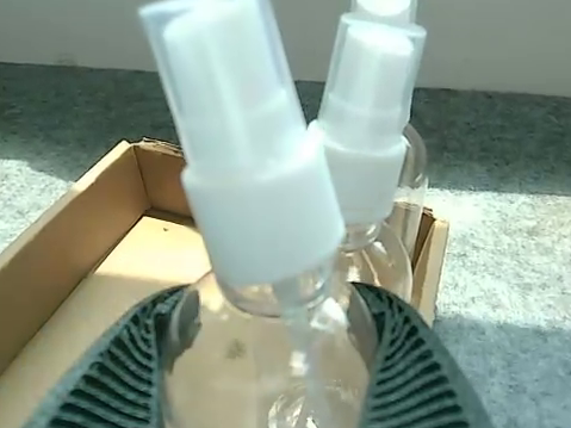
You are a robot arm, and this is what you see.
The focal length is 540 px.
**Could you estimate how far the point at (53, 6) is from the camera? Roughly is fine. Use a full sentence.**
The point at (53, 6) appears at a camera distance of 36cm.

**Which one is less deep in the scene, the point at (122, 135) or the point at (560, 360)? Use a full sentence.**
Between the point at (122, 135) and the point at (560, 360), the one that comes first in depth is the point at (560, 360).

**So how far is the point at (53, 6) from the point at (453, 156)? Roughly is fine. Use a full sentence.**
The segment joining the point at (53, 6) and the point at (453, 156) has a length of 28cm.

**Could you check if the point at (354, 60) is closer to the camera than 20cm? True or false?**
True.

**Depth check: is the point at (136, 247) in front of the point at (29, 20) from the camera's point of view? True or false?**
True.

**What's the camera depth reading for the point at (453, 156)? Roughly is fine. Use a full sentence.**
The point at (453, 156) appears at a camera distance of 32cm.

**How far from the point at (560, 360) is the point at (122, 135)? Roughly is fine. Use a full sentence.**
The straight-line distance between the point at (122, 135) and the point at (560, 360) is 26cm.

**Please determine how far apart the point at (354, 60) and the point at (29, 20) are. Roughly is fine. Use a full sentence.**
The point at (354, 60) and the point at (29, 20) are 35cm apart.

